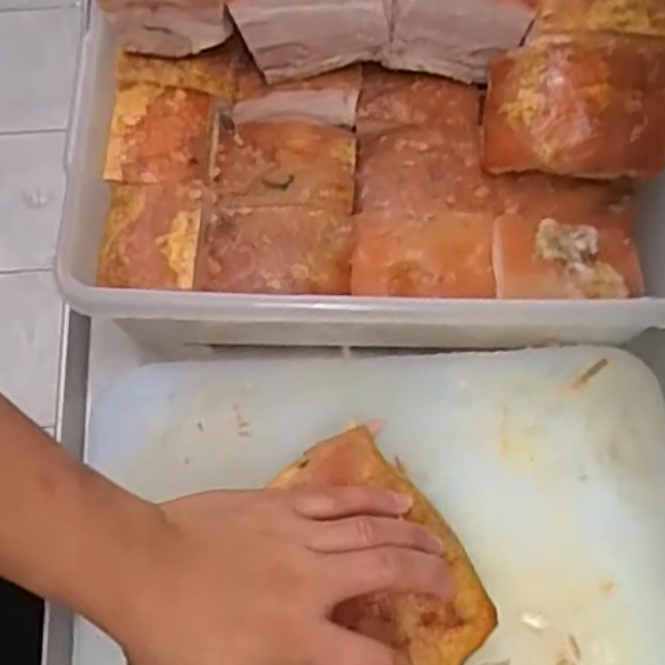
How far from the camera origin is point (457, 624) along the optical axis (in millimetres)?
390

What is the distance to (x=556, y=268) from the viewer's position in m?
0.468

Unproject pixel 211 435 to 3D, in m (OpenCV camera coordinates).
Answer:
(-0.071, 0.061, 0.469)

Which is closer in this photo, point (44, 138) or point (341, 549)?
point (341, 549)

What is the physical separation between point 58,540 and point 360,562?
5.18 inches

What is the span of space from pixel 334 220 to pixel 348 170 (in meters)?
0.035

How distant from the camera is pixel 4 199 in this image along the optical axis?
1527mm

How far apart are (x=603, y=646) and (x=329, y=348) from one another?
23.5cm

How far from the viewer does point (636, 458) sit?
45.9 centimetres

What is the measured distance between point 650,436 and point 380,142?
9.67 inches

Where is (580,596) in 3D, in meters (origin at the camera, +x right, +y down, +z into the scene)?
(0.138, 0.147, 0.438)

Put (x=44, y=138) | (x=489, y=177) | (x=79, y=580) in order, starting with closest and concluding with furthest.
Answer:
(x=79, y=580)
(x=489, y=177)
(x=44, y=138)

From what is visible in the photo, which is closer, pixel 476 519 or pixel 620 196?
pixel 476 519

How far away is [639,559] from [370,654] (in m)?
0.185

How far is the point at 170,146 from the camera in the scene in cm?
49.1

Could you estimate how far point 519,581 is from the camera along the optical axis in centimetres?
44.3

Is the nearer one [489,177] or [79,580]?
[79,580]

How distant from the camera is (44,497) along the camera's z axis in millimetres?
325

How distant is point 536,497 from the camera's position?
458 mm

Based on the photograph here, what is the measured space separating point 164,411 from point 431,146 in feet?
0.774

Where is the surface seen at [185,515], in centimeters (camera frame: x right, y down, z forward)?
(-7.0, 8.7, 37.4)

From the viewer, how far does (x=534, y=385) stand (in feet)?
1.571

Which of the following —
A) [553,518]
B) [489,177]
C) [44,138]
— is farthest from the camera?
[44,138]
